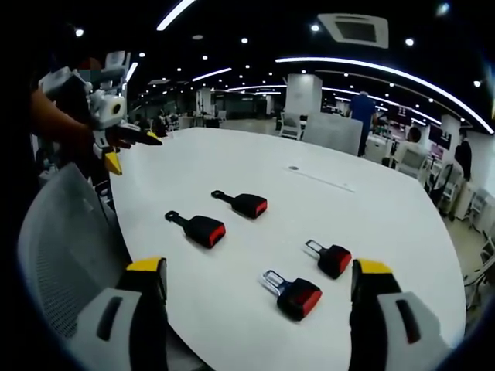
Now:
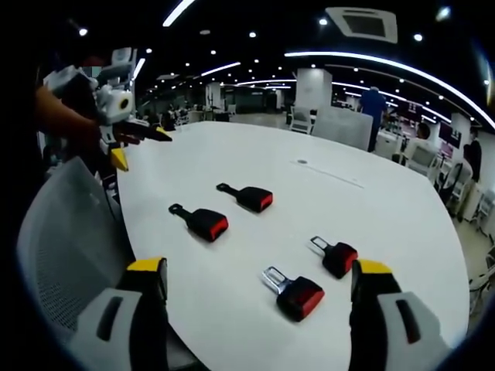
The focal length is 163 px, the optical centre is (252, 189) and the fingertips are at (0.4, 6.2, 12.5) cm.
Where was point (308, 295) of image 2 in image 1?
[307, 296]
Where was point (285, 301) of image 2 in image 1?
[286, 302]
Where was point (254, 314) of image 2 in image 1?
[254, 316]
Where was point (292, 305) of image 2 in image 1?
[292, 305]
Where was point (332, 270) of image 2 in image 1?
[327, 271]
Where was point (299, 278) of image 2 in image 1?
[297, 280]
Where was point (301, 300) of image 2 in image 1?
[300, 300]
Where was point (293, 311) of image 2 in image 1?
[294, 311]
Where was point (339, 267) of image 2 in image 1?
[334, 269]
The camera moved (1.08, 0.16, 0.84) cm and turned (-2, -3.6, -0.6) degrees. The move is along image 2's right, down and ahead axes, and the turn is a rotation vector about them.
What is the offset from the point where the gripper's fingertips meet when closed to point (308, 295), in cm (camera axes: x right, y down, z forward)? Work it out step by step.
Same point in image 1: (307, 296)
Lens distortion: too large to triangulate
Estimated depth ~ 15.5 cm
Right of the camera ~ 6.5 cm
Down from the camera ~ 12.5 cm
Offset = (right, down, depth) - fingertips = (6.5, 12.5, 15.5) - (0.4, 6.2, 12.5) = (6.1, 6.3, 3.0) cm
Is that point where the fingertips would close? no
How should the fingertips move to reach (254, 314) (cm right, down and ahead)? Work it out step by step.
Same point in image 1: (254, 316)
Lens distortion: too large to triangulate
Estimated depth ~ 15.7 cm
Right of the camera ~ 0.2 cm
Down from the camera ~ 15.4 cm
Offset = (right, down, depth) - fingertips = (0.2, 15.4, 15.7) - (0.4, 6.2, 12.5) = (-0.2, 9.2, 3.2) cm
Is that point where the fingertips would close? no
